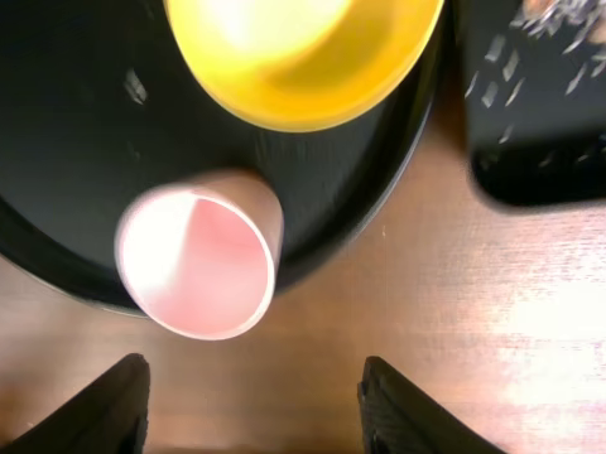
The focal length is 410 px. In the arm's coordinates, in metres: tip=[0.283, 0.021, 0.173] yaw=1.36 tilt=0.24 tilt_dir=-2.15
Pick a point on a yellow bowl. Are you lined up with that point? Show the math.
Yellow bowl: pixel (298, 62)
Where the gripper would land: (315, 190)
Offset right in the image ≈ -0.013 m
Offset up in the image ≈ 0.074 m
Image right, in the arm's axes = (cos(yaw), sin(yaw)) = (cos(1.36), sin(1.36)) = (0.209, 0.978)
Image up, in the arm's axes = (-sin(yaw), cos(yaw)) = (-0.978, 0.209)
Move = offset right · image right + offset up · image up = -0.013 · (0.209, 0.978) + 0.074 · (-0.978, 0.209) = (-0.075, 0.003) m
New position = tip + move = (0.283, 0.021) + (-0.075, 0.003) = (0.208, 0.024) m
Length of the move = √((-0.075)² + 0.003²) = 0.075 m
Lined up (within 0.02 m)? 0.075 ≥ 0.02, so no
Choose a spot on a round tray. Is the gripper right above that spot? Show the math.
Round tray: pixel (57, 114)
Where the gripper would land: (315, 190)
Offset right in the image ≈ -0.180 m
Offset up in the image ≈ 0.042 m
Image right, in the arm's axes = (cos(yaw), sin(yaw)) = (cos(1.36), sin(1.36)) = (0.209, 0.978)
Image up, in the arm's axes = (-sin(yaw), cos(yaw)) = (-0.978, 0.209)
Move = offset right · image right + offset up · image up = -0.180 · (0.209, 0.978) + 0.042 · (-0.978, 0.209) = (-0.079, -0.167) m
New position = tip + move = (0.283, 0.021) + (-0.079, -0.167) = (0.204, -0.146) m
Length of the move = √((-0.079)² + (-0.167)²) = 0.185 m
Lined up (within 0.02 m)? 0.185 ≥ 0.02, so no
